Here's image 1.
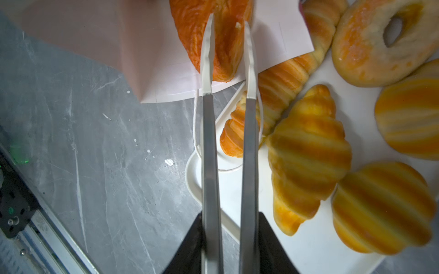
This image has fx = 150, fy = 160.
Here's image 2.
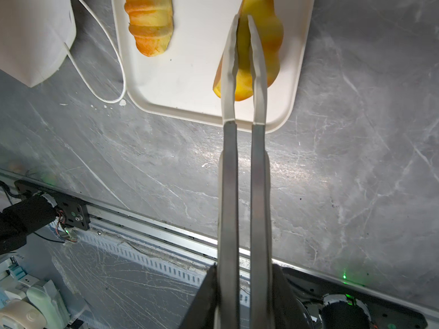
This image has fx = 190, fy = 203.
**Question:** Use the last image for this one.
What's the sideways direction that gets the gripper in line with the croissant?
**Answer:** left

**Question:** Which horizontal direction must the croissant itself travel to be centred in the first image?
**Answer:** left

